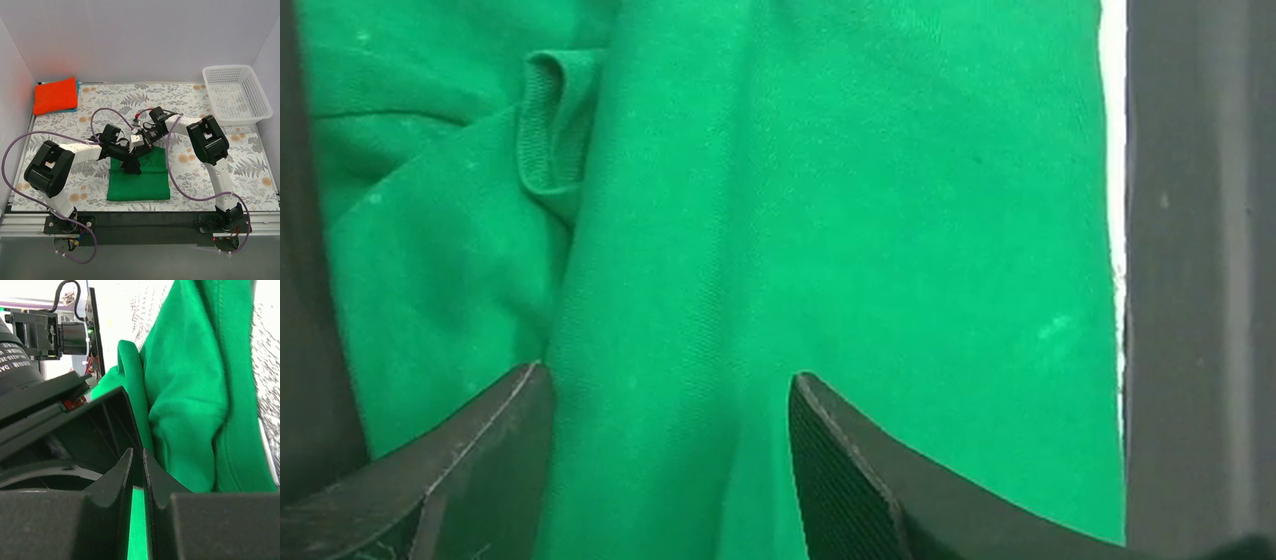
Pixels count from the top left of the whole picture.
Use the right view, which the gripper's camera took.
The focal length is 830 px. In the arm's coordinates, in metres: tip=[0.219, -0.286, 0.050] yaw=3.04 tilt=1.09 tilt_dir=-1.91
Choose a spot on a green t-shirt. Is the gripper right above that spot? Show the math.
Green t-shirt: at (919, 152)
Spot straight below the gripper: (657, 387)
Gap right in the picture ~ 0.064 m
Gap up in the picture ~ 0.054 m
Picture right, in the arm's axes = (cos(yaw), sin(yaw)) = (cos(3.04), sin(3.04)) = (-0.995, 0.101)
Picture up, in the arm's axes = (-sin(yaw), cos(yaw)) = (-0.101, -0.995)
Move = gap right * picture right + gap up * picture up = 0.064 * (-0.995, 0.101) + 0.054 * (-0.101, -0.995) = (-0.069, -0.047) m
New position = tip + move = (0.219, -0.286) + (-0.069, -0.047) = (0.150, -0.333) m
Distance to move = sqrt((-0.069)**2 + (-0.047)**2) = 0.083 m
Lined up (within 0.02 m)? 0.083 >= 0.02, so no
